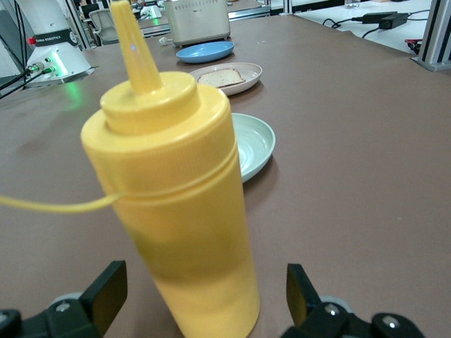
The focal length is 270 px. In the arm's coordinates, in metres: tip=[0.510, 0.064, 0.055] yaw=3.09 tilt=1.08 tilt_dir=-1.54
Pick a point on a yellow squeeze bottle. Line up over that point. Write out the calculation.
Yellow squeeze bottle: at (158, 141)
Spot straight below the gripper: (209, 269)
Error right in the picture ≈ 0.003 m
Error up in the picture ≈ -0.017 m (measured in the arm's xy plane; from this camera angle, the point appears above the landing spot)
Picture right, in the arm's axes = (cos(yaw), sin(yaw)) = (cos(3.09), sin(3.09)) = (-0.999, 0.052)
Picture up, in the arm's axes = (-sin(yaw), cos(yaw)) = (-0.052, -0.999)
Move = error right × picture right + error up × picture up = 0.003 × (-0.999, 0.052) + (-0.017) × (-0.052, -0.999) = (-0.002, 0.017) m
Goal = tip + move = (0.510, 0.064) + (-0.002, 0.017) = (0.508, 0.081) m
Length of the move = √((-0.002)² + 0.017²) = 0.017 m
Lined up before moving (within 0.02 m)? 0.017 < 0.02, so yes
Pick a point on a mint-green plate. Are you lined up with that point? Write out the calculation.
Mint-green plate: at (256, 136)
Spot straight below the gripper: (209, 269)
Error right in the picture ≈ 0.049 m
Error up in the picture ≈ 0.248 m
Picture right, in the arm's axes = (cos(yaw), sin(yaw)) = (cos(3.09), sin(3.09)) = (-0.999, 0.052)
Picture up, in the arm's axes = (-sin(yaw), cos(yaw)) = (-0.052, -0.999)
Move = error right × picture right + error up × picture up = 0.049 × (-0.999, 0.052) + 0.248 × (-0.052, -0.999) = (-0.062, -0.245) m
Goal = tip + move = (0.510, 0.064) + (-0.062, -0.245) = (0.448, -0.181) m
Length of the move = √((-0.062)² + (-0.245)²) = 0.253 m
Lined up (within 0.02 m)? 0.253 ≥ 0.02, so no
